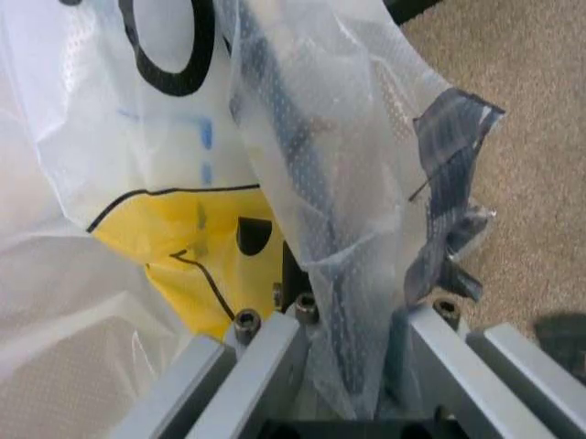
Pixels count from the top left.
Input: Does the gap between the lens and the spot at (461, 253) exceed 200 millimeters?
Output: yes
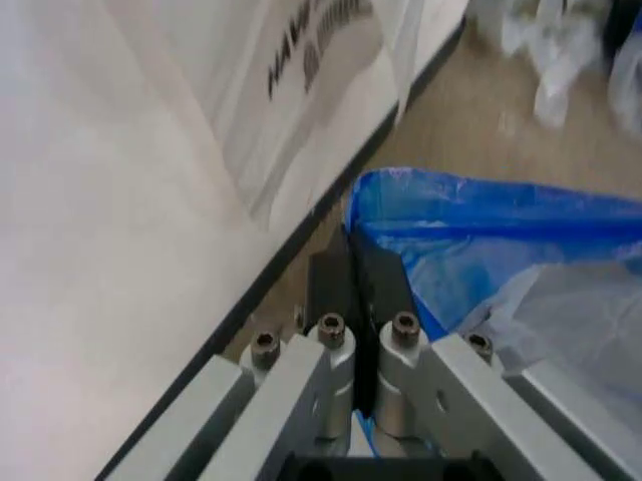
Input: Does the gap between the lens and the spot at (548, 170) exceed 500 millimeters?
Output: yes
